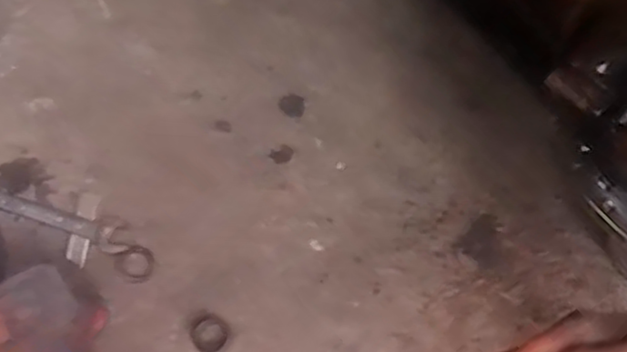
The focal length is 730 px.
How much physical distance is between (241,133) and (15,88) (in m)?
0.198

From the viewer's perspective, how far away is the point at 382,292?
597 mm

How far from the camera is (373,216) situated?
618mm

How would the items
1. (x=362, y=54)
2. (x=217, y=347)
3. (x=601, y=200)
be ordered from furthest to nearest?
(x=362, y=54) → (x=217, y=347) → (x=601, y=200)

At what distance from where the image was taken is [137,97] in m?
0.653

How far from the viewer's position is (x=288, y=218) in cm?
61.7

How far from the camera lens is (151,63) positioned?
0.664 meters

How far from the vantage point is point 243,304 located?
1.967ft

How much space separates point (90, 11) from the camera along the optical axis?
674 millimetres

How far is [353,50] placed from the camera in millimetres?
658

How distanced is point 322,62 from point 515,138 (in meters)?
0.183

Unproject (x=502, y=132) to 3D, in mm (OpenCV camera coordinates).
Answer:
(166, -38, 627)

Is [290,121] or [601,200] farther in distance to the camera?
[290,121]

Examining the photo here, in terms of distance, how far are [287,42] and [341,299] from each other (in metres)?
0.238

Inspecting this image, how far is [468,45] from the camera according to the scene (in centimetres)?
64.0

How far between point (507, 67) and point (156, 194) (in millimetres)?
320

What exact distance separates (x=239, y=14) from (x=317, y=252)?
0.232m

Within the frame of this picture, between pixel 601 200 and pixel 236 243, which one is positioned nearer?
pixel 601 200

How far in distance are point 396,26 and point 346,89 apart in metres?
0.072

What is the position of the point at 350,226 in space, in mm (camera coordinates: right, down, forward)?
(33, 43, 616)

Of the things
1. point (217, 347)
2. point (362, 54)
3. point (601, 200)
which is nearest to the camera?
point (601, 200)

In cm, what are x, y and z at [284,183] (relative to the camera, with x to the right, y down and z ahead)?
(-2.4, 0.7, 62.9)

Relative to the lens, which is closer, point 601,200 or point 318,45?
point 601,200
